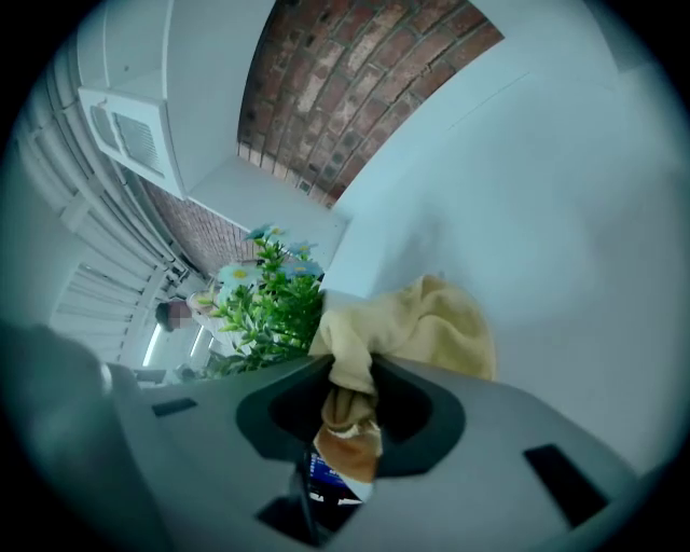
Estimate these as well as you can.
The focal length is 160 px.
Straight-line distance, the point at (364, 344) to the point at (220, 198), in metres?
Roughly 0.57 metres
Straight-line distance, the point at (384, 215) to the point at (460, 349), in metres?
Roughly 0.31 metres
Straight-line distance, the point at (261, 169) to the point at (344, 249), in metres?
Roughly 0.43 metres
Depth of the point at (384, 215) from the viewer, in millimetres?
Roughly 354 millimetres
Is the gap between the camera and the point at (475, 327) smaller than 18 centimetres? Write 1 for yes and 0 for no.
1
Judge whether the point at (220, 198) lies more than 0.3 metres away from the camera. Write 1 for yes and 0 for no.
1
